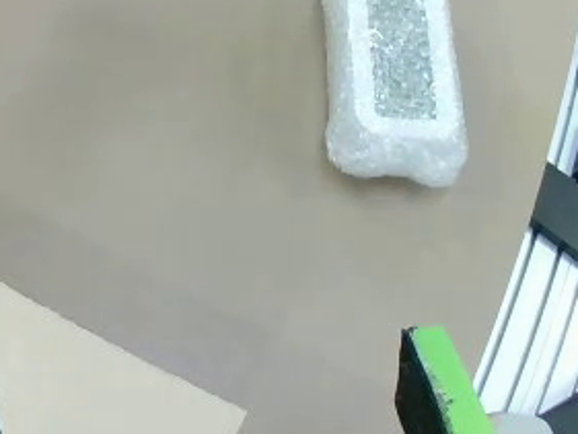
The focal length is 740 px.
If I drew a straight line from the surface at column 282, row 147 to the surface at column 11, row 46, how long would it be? 20.1 cm
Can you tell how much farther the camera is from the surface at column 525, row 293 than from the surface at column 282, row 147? 15.4 cm
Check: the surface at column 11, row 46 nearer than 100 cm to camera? yes
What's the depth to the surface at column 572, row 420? 61.0 cm
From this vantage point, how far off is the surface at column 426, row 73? 47.4 cm
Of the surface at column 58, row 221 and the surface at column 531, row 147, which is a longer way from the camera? the surface at column 531, row 147
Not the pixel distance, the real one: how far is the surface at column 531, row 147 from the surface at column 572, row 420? 24.9 cm
